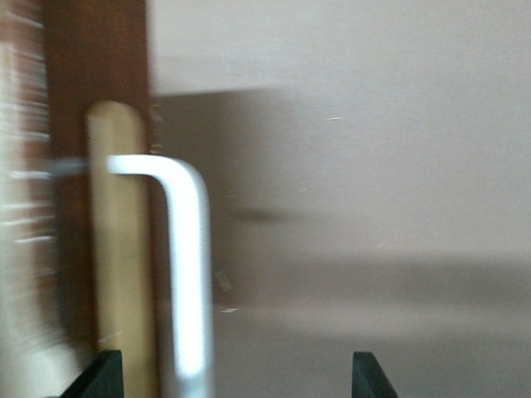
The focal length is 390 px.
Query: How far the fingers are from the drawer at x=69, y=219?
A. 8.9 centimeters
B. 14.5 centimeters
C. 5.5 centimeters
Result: A.
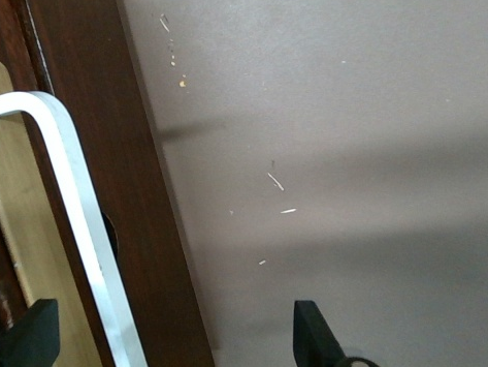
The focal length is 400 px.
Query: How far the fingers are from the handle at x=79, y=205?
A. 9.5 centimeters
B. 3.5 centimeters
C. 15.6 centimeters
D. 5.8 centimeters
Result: D.
